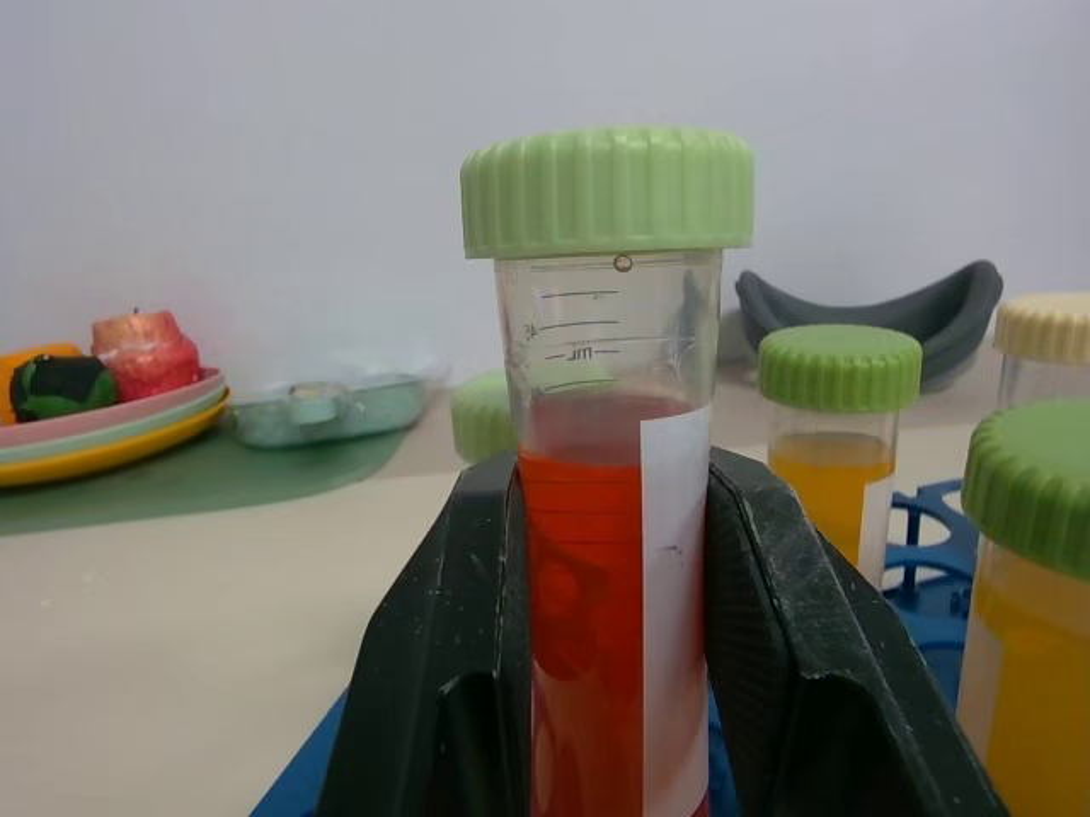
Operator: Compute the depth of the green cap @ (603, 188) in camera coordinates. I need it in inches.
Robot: 3in
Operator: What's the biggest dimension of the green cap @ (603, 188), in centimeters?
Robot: 3cm
